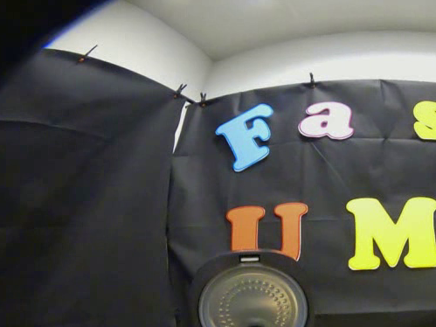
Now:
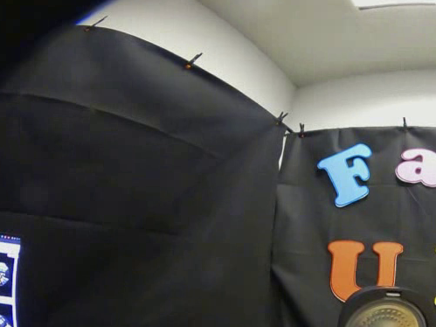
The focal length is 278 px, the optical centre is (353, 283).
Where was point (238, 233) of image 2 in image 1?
[130, 214]
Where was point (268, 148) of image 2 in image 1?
[164, 122]
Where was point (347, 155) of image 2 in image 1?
[246, 117]
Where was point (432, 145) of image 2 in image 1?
[341, 97]
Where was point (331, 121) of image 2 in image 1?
[236, 87]
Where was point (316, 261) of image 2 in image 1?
[215, 233]
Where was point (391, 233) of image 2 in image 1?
[295, 193]
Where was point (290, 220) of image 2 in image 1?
[186, 193]
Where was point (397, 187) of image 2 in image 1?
[301, 143]
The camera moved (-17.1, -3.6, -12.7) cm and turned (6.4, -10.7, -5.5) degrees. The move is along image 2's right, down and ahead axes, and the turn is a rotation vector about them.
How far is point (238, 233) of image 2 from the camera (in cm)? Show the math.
In image 1: (130, 214)
Lens distortion: too large to triangulate
Depth ≈ 104.0 cm
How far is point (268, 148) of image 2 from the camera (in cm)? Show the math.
In image 1: (164, 122)
Lens distortion: too large to triangulate
Depth ≈ 114.5 cm
